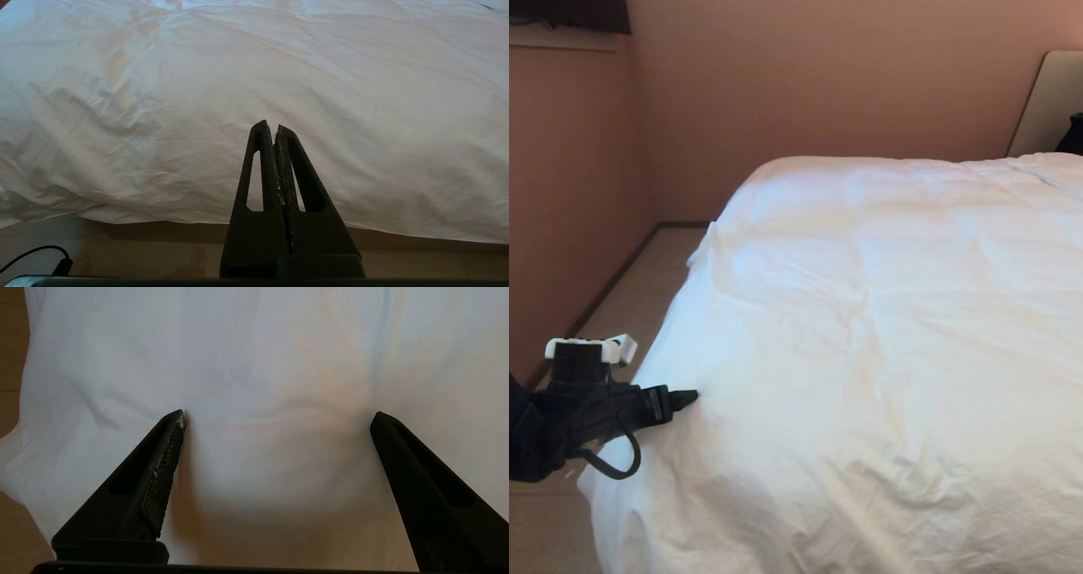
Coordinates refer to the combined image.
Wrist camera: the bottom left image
1. What's the distance to the spot at pixel x=282, y=524 from the camera position?
Options: 10.7 centimeters | 5.7 centimeters
10.7 centimeters
2. how about the spot at pixel x=291, y=539, is it farther than 20 centimeters from the camera
Options: No | Yes
No
3. How far do you reckon the spot at pixel x=291, y=539 is from the spot at pixel x=282, y=524 in cm?
0.7 centimeters
